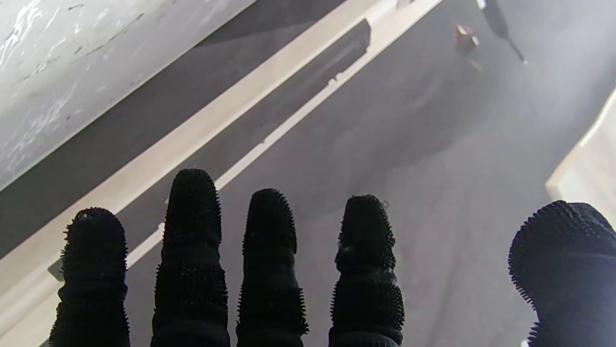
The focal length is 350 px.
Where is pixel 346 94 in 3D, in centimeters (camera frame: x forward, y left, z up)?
(57.4, -5.8, 12.4)

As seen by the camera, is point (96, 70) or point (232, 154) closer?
point (96, 70)

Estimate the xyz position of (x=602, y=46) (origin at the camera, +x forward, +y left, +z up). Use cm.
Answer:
(88.7, -65.6, 28.3)

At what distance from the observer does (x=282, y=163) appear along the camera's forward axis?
0.509 m

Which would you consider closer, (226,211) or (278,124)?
(226,211)

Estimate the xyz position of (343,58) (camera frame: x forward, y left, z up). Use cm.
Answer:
(57.7, -5.2, 18.0)

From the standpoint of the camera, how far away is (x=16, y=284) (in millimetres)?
334

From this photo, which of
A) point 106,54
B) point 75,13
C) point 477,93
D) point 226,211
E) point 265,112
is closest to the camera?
point 75,13

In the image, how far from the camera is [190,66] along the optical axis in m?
0.464

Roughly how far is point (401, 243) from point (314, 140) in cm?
22.0

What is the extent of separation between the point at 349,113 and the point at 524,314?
49.5 centimetres

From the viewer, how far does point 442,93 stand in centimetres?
66.0

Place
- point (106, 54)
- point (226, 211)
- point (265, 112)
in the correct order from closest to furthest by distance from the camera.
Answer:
point (106, 54) → point (226, 211) → point (265, 112)

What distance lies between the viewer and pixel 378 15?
2.026 feet

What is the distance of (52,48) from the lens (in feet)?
0.770

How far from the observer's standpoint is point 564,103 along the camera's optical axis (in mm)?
803

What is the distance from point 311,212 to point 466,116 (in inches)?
14.10

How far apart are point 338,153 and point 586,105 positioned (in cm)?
62.5

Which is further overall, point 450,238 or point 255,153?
point 450,238

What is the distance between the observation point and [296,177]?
1.694 ft

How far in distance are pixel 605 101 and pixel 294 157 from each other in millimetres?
769

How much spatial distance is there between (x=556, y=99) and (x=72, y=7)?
0.876 meters

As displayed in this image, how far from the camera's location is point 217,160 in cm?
46.5
